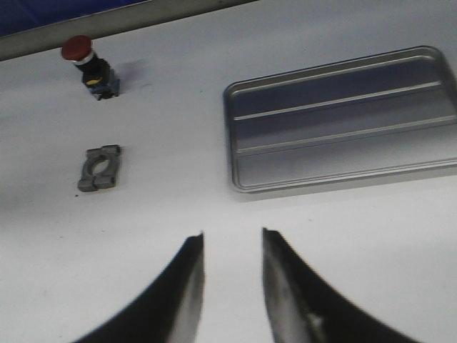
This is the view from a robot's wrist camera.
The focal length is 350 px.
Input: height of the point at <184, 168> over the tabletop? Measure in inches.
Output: Measured up from the tabletop, the point at <184, 168> is at 0.0 inches.
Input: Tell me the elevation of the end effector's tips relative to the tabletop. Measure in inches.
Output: The tool tip's height over the tabletop is 7.9 inches.
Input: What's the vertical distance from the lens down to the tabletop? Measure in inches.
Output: The lens's height over the tabletop is 12.4 inches.
